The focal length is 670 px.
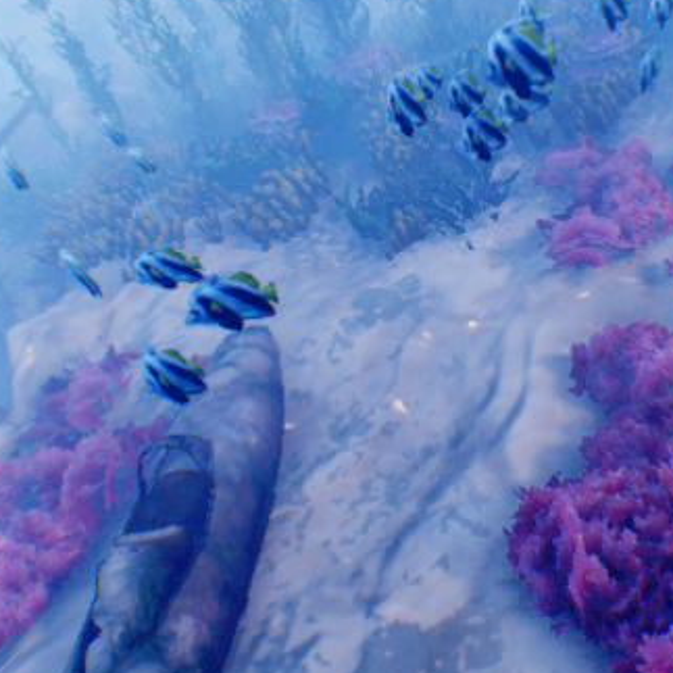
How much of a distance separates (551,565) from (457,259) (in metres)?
5.45

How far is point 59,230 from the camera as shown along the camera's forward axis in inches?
531

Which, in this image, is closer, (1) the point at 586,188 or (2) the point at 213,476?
(2) the point at 213,476

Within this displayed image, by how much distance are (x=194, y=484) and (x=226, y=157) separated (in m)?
8.82

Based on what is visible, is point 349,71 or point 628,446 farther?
point 349,71

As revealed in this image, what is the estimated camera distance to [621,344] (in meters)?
6.49

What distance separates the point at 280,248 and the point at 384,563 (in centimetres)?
690

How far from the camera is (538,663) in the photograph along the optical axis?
4407mm

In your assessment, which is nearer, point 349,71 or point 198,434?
point 198,434

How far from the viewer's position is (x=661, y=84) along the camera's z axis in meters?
9.81

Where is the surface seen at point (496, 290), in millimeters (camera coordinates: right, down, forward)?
(2085, -618, 8374)

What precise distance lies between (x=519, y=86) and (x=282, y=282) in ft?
20.6

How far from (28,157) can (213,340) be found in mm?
14582

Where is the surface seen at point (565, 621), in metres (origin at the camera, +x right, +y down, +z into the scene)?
(1.51, 1.81, 4.47)

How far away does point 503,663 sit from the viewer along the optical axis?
4.52 m

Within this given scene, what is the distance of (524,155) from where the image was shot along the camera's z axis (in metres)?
10.8

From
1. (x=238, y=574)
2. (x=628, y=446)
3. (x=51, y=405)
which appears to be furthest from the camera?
(x=51, y=405)

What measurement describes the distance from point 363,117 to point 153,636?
1030 centimetres

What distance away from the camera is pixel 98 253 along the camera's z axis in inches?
492

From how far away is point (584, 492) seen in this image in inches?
191

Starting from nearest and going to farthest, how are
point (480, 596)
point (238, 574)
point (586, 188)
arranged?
point (480, 596) → point (238, 574) → point (586, 188)

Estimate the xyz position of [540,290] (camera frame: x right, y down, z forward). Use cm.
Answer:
(255, -59, 800)

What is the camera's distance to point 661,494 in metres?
4.58
